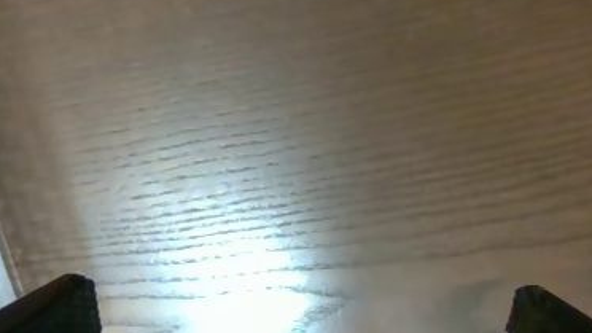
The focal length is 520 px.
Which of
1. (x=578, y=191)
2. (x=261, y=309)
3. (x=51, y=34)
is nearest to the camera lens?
(x=51, y=34)

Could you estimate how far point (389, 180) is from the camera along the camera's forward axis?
0.791 feet

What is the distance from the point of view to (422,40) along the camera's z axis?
8.64 inches

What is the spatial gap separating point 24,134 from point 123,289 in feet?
0.292

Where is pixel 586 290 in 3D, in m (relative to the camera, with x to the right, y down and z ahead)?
(0.145, 0.062, 0.259)

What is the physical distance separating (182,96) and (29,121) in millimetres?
72

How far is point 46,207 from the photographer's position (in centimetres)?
24.9

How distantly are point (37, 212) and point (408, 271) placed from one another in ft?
0.597

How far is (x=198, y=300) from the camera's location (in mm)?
264

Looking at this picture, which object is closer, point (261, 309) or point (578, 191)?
point (578, 191)

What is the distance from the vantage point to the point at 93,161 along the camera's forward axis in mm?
241

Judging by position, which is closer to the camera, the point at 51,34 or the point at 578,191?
the point at 51,34

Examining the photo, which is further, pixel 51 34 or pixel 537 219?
pixel 537 219

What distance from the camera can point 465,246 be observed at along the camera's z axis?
0.252 metres

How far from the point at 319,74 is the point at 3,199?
0.162m

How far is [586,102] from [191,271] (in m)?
0.201

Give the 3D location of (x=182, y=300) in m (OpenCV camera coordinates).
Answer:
(-0.057, 0.067, 0.265)

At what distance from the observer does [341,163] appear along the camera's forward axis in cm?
23.9

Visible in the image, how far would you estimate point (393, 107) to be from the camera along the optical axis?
230 mm

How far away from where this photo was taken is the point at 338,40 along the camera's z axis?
22.0 centimetres

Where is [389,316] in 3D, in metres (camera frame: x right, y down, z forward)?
(0.047, 0.075, 0.266)

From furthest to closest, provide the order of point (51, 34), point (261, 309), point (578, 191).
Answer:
point (261, 309), point (578, 191), point (51, 34)

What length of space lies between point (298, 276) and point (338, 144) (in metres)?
0.071
